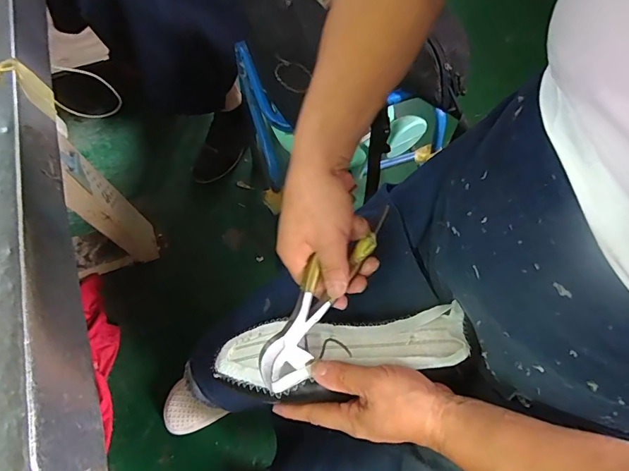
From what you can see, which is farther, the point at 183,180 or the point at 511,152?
the point at 183,180

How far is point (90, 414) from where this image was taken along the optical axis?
0.29 m

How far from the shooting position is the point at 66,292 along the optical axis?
31.6cm

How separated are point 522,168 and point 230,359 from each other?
0.31 m

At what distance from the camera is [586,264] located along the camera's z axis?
24.7cm

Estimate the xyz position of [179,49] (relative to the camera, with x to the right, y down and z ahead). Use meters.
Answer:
(-0.271, -0.373, 0.819)

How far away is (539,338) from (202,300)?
859mm

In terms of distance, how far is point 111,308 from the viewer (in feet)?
3.23

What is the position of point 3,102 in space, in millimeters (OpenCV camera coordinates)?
(-278, -119, 365)

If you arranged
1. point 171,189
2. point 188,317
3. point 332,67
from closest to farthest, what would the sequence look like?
point 332,67, point 188,317, point 171,189

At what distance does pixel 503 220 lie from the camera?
0.30 m

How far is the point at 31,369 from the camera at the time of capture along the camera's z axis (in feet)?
0.90

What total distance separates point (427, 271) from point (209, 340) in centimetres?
71.4

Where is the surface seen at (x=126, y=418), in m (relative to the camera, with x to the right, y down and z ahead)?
(-0.419, 0.407, 0.907)

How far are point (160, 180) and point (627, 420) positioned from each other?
1.13 meters

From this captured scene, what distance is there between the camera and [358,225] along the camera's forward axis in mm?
368

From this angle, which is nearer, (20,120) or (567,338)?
(567,338)

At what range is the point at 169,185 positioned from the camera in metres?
1.15

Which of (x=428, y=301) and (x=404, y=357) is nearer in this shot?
(x=404, y=357)

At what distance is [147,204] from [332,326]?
0.89 metres

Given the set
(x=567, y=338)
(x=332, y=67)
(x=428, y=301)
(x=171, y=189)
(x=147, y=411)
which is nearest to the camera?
(x=567, y=338)

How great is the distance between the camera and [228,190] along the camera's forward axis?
1.12 metres

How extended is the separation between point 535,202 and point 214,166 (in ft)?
3.17
